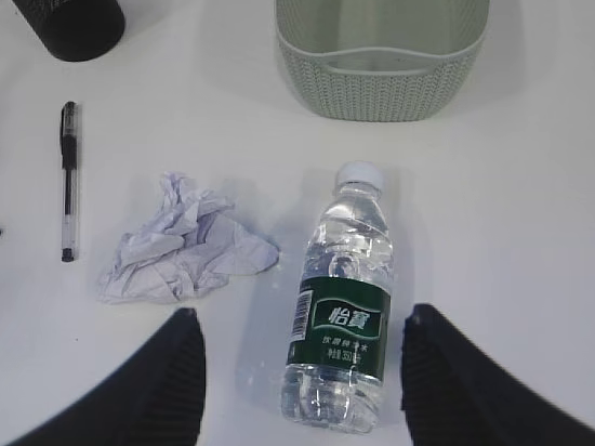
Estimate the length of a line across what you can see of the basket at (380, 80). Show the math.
Physical span ~ 13.6 cm
Opposite edges: (278, 46), (480, 46)
Span in pixels = 480 - 278 = 202 px
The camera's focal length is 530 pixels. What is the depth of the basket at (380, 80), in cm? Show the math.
Depth = focal length * physical span / span in pixels = 530 * 13.6 / 202 = 35.7 cm
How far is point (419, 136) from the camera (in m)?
0.43
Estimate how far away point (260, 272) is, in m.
0.39
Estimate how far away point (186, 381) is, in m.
0.10
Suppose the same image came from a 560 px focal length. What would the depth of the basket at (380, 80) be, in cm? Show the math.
Depth = focal length * physical span / span in pixels = 560 * 13.6 / 202 = 37.7 cm
